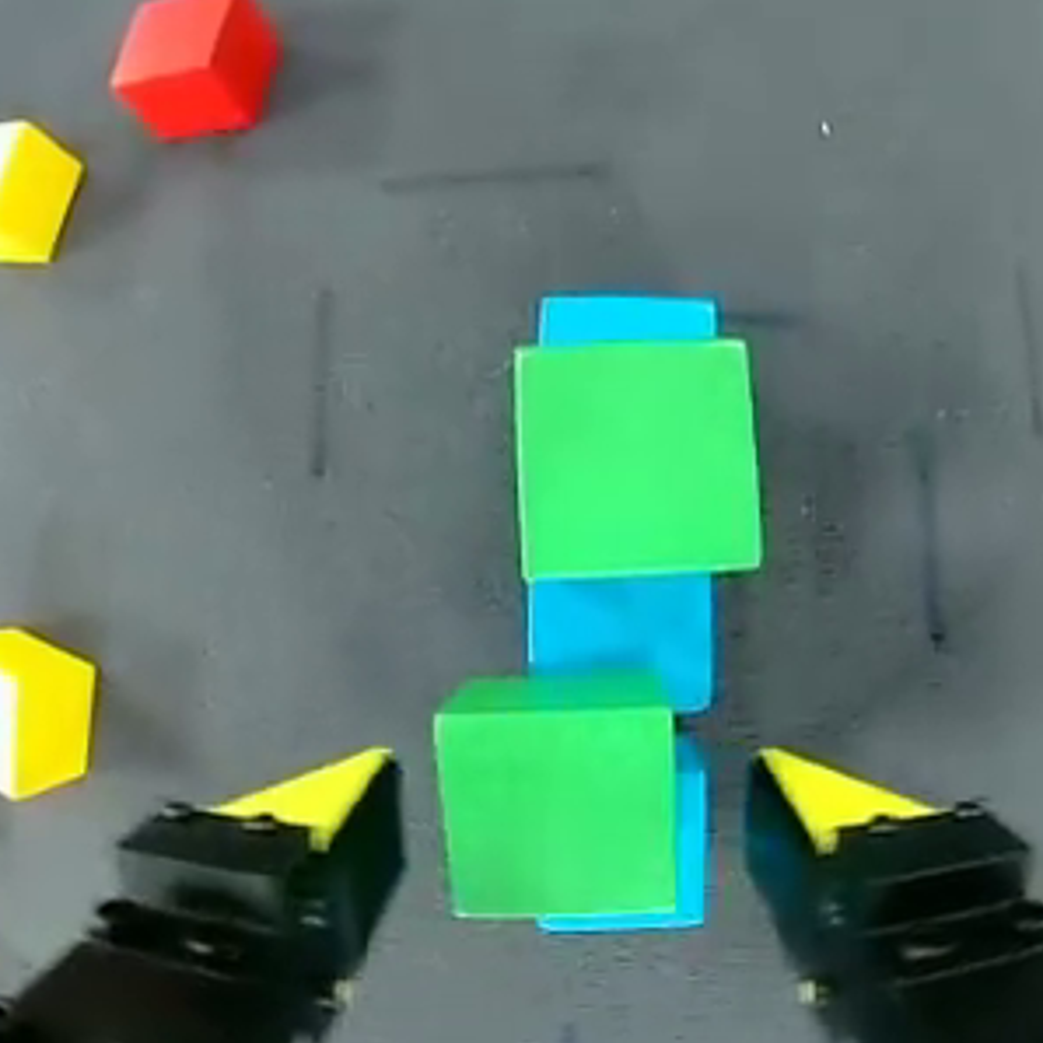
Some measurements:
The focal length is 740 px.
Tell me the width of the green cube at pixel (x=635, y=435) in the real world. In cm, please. about 2.9 cm
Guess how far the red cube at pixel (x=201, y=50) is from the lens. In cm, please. about 13.0 cm
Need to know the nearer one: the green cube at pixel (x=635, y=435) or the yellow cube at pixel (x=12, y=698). the green cube
